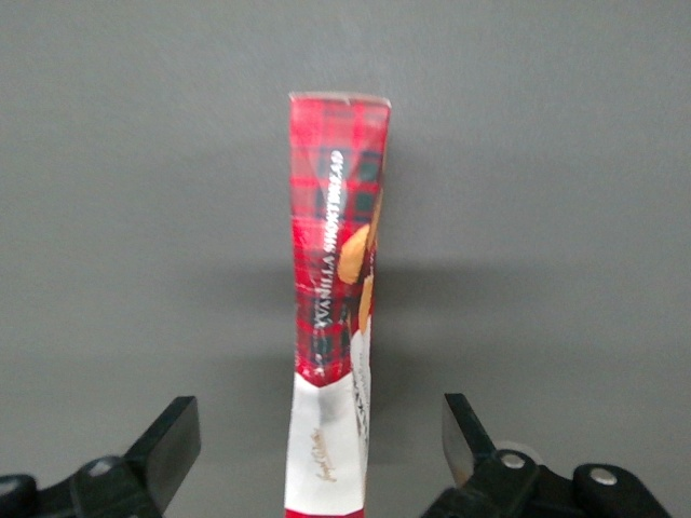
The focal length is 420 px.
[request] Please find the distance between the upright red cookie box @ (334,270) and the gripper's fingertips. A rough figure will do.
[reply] That's about 2 in.
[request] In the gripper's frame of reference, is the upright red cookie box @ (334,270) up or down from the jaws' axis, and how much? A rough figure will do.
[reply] You'd move 2 in up.
